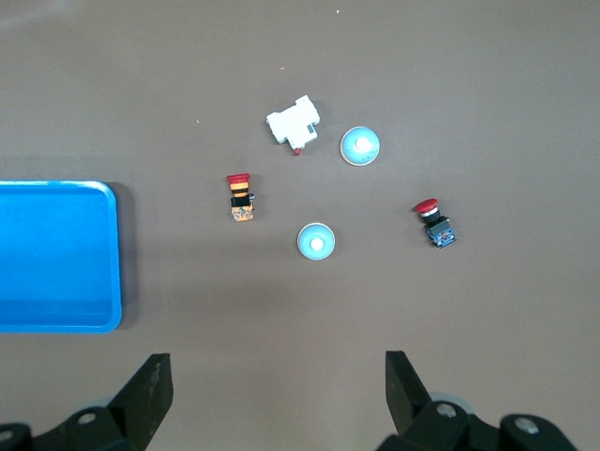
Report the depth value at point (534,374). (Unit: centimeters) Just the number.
64.4
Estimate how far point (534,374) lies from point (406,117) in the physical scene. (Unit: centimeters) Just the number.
51.1
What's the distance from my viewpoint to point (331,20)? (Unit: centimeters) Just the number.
59.3
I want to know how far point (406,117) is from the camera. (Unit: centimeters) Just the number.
60.6
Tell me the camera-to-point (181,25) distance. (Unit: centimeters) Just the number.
60.0
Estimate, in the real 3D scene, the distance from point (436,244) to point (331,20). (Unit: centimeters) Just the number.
40.8
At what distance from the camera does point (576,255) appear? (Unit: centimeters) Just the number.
62.0
